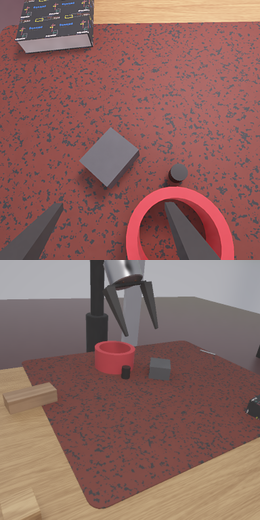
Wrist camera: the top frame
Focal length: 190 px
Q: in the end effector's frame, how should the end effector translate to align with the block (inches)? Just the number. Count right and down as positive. -0.4, -0.5
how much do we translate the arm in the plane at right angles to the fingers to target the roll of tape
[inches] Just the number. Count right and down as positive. 3.3, 0.8
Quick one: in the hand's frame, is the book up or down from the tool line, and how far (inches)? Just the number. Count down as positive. -8.0
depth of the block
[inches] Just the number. 8.8
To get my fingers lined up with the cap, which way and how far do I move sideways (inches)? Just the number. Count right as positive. 2.7
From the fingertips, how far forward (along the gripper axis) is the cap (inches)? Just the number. 2.5
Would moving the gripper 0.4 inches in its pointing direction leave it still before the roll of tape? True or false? True.
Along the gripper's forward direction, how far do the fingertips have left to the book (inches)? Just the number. 8.3
